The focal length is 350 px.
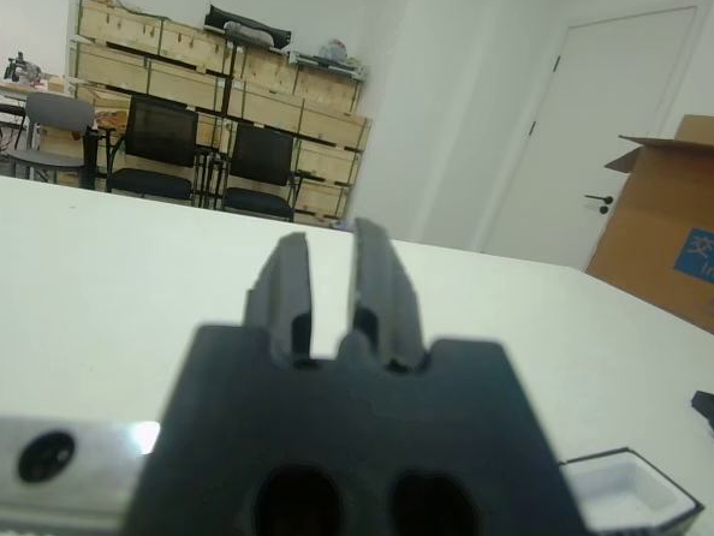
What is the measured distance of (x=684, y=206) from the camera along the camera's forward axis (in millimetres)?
1649

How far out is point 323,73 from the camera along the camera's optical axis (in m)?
2.69

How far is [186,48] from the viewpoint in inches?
94.12

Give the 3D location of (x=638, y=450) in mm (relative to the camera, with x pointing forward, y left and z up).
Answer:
(277, -209, -136)

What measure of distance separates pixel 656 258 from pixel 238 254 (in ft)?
6.52

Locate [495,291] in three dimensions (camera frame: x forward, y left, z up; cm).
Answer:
(58.2, -21.8, -3.7)

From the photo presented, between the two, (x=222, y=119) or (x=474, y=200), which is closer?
(x=222, y=119)

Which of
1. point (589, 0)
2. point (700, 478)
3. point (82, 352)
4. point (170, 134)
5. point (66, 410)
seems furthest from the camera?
point (589, 0)

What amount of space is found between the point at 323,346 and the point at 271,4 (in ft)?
10.60

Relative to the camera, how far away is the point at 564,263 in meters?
2.33

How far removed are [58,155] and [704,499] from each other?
8.472ft

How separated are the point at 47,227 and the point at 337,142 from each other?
2452mm

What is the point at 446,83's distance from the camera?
2628 mm

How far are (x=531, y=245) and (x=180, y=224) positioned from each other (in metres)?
2.54

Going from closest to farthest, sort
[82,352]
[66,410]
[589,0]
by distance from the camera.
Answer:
[66,410] < [82,352] < [589,0]

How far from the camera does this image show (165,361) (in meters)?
0.23

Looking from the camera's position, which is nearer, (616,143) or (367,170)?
(616,143)

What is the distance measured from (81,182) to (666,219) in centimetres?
295.4

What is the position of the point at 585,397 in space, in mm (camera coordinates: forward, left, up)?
(336, -205, -116)

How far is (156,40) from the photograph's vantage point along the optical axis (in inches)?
91.32

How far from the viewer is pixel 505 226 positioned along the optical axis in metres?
2.84

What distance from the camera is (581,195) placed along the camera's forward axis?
2.30m

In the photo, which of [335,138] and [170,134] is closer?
[170,134]
